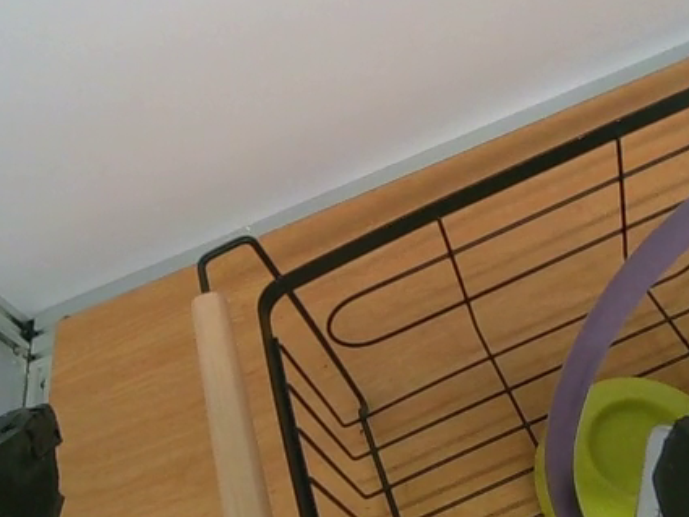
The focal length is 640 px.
<question>Estimate how far from the lens the point at 227,25 is. (Unit: inches) Number only.</question>
<answer>18.6</answer>
<question>Estimate how far from the lens the point at 372,425 is. (Unit: inches) Number only.</question>
<answer>18.2</answer>
<question>Estimate how far from the lens the point at 482,381 is. (Unit: inches) Number only.</question>
<answer>17.9</answer>
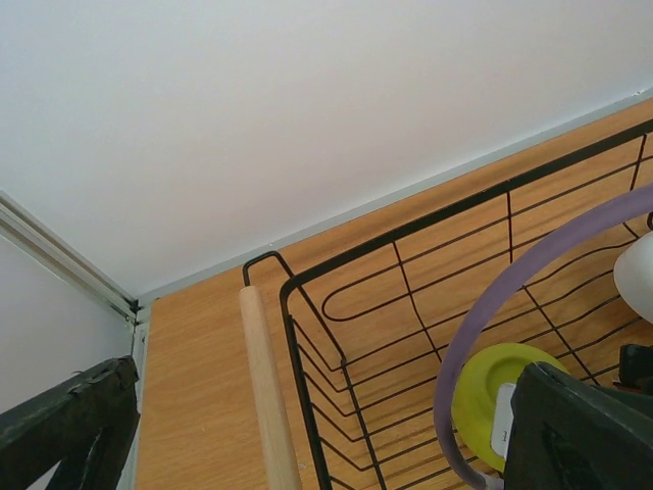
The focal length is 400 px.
<question>Estimate how far from the lens the point at 575,425 is. (Unit: inches) Number only.</question>
<answer>2.8</answer>
<question>Estimate how far from the lens the point at 303,136 is. (Unit: inches) Number only.</question>
<answer>20.4</answer>
<question>Estimate how far from the lens the point at 591,18 is. (Unit: inches) Number only.</question>
<answer>19.4</answer>
